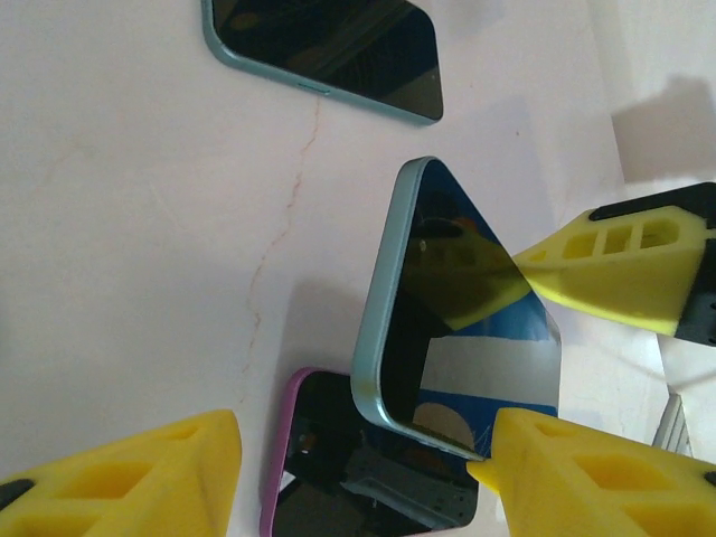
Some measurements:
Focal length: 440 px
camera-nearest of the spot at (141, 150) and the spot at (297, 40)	the spot at (141, 150)
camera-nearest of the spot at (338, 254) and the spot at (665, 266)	the spot at (665, 266)
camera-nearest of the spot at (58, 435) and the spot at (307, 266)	the spot at (58, 435)
